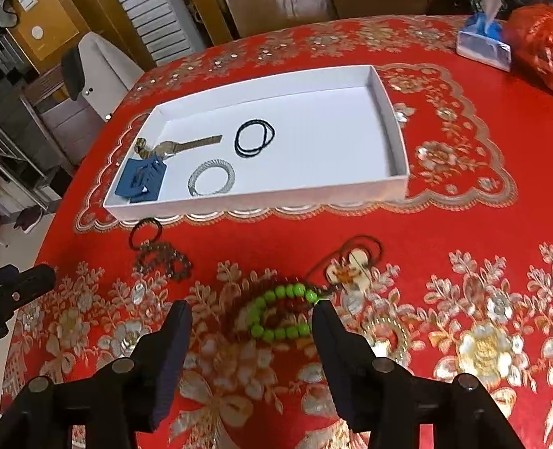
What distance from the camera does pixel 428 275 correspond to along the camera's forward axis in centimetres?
21.8

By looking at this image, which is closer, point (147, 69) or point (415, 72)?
point (415, 72)

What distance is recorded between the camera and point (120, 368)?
71 mm

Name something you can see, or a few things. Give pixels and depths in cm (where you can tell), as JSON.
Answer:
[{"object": "pendant", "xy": [350, 271], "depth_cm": 23.5}, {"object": "green bead bracelet", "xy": [283, 310]}]

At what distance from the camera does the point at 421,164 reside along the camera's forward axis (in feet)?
0.916

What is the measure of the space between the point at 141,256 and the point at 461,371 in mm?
320

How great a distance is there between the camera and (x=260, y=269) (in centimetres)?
25.9

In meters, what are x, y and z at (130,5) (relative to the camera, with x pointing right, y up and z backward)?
(-0.543, 0.874, -0.831)

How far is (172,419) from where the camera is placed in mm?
197

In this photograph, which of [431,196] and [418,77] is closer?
[431,196]

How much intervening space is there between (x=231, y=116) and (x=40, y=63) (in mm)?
1214

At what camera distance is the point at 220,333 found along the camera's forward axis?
234 mm

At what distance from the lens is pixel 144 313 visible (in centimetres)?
26.1

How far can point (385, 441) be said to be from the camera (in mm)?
51

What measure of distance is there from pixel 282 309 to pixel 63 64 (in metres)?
1.048

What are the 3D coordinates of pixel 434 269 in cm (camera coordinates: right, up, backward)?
(13.1, -3.5, -21.9)

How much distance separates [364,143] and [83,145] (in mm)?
1059
